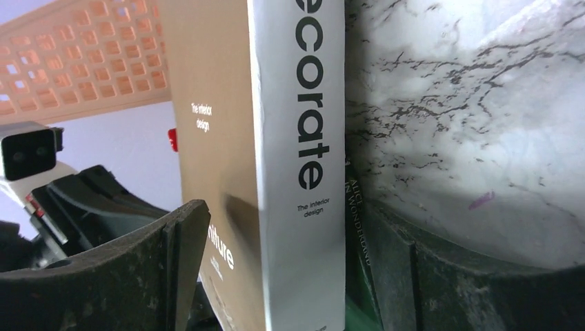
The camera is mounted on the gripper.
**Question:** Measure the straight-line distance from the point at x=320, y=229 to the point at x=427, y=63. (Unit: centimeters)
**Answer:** 7.2 cm

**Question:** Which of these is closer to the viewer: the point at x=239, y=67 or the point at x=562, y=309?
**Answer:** the point at x=562, y=309

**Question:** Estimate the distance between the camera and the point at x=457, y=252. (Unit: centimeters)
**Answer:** 7.9 cm

